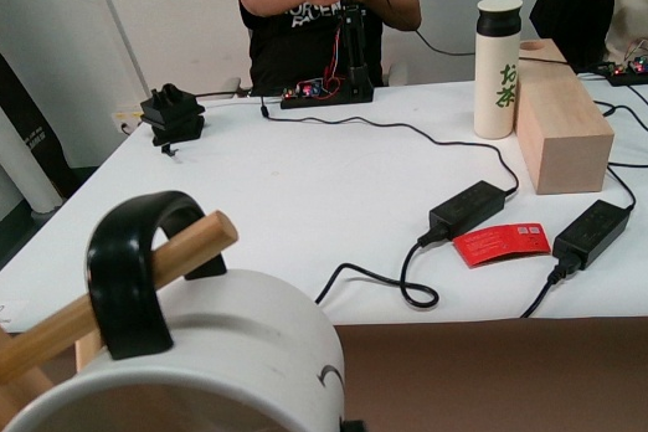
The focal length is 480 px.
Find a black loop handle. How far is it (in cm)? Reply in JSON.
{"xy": [135, 273], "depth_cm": 11.6}
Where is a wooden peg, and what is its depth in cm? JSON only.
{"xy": [196, 247], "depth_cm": 12.4}
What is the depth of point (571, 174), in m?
0.684
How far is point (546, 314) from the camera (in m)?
0.539
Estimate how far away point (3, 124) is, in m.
1.877
